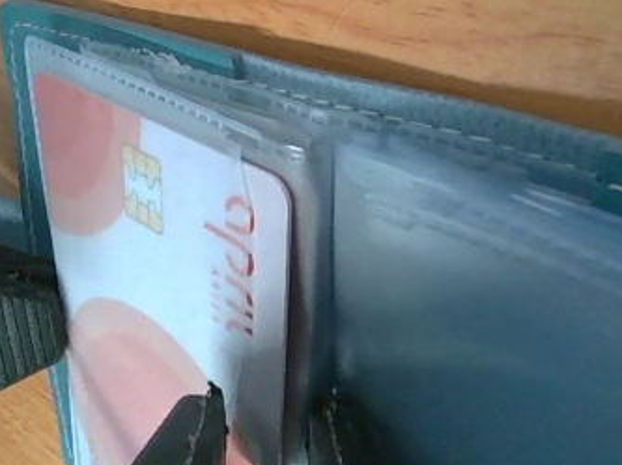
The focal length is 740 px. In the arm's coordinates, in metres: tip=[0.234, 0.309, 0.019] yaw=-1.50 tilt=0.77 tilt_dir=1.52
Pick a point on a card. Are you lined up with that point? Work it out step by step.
Card: at (169, 226)
Going straight down, the gripper lands at: (266, 433)
Offset right in the picture ≈ -0.017 m
Offset up in the picture ≈ 0.024 m
Picture right, in the arm's axes = (cos(yaw), sin(yaw)) = (cos(-1.50), sin(-1.50)) = (0.071, -0.997)
Picture up, in the arm's axes = (-sin(yaw), cos(yaw)) = (0.997, 0.071)
Move = offset right * picture right + offset up * picture up = -0.017 * (0.071, -0.997) + 0.024 * (0.997, 0.071) = (0.023, 0.019) m
Goal = tip + move = (0.234, 0.309) + (0.023, 0.019) = (0.257, 0.328) m
Distance to move = sqrt(0.023^2 + 0.019^2) = 0.030 m
Lined up (within 0.02 m)? 0.030 >= 0.02, so no
